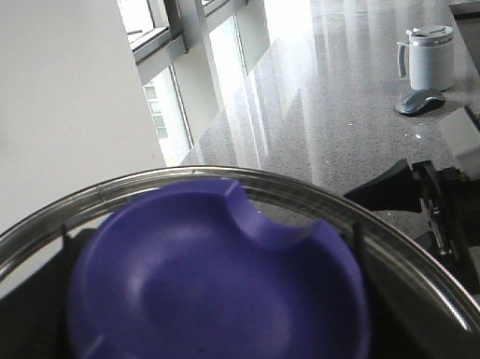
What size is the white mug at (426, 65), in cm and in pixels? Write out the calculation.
Physical span ≈ 13.7 cm
Edge pixels: (426, 26), (426, 89)
Span in pixels = 89 − 26 = 63 px
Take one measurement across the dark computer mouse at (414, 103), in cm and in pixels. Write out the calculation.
Physical span ≈ 9.8 cm
Edge pixels: (397, 110), (442, 93)
Span in pixels = √((442 − 397)² + (110 − 93)²) = 48 px
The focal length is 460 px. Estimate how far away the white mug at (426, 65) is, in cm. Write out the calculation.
Depth = focal length × physical span ÷ span in pixels = 460 × 13.7 ÷ 63 = 100.0 cm
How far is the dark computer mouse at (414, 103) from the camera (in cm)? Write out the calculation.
Depth = focal length × physical span ÷ span in pixels = 460 × 9.8 ÷ 48 = 93.9 cm
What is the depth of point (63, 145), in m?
0.632
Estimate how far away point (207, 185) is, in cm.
11.2
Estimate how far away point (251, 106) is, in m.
1.173
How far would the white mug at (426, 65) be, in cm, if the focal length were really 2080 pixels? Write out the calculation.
Depth = focal length × physical span ÷ span in pixels = 2080 × 13.7 ÷ 63 = 452.3 cm
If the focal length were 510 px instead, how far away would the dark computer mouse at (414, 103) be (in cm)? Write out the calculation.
Depth = focal length × physical span ÷ span in pixels = 510 × 9.8 ÷ 48 = 104.1 cm
